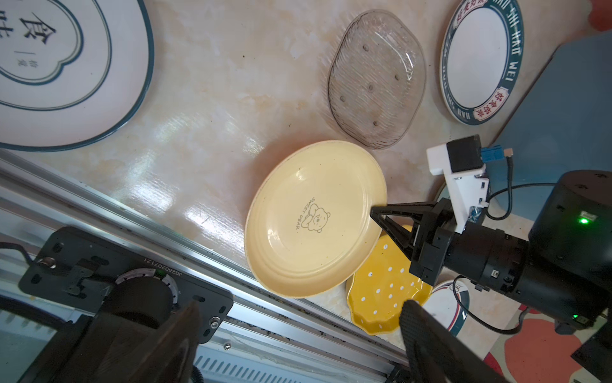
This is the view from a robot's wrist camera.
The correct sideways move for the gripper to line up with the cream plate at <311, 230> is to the right.
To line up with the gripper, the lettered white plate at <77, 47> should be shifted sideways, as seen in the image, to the right.
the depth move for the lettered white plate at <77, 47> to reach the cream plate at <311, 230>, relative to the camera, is farther
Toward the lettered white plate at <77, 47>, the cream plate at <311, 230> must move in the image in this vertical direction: up.
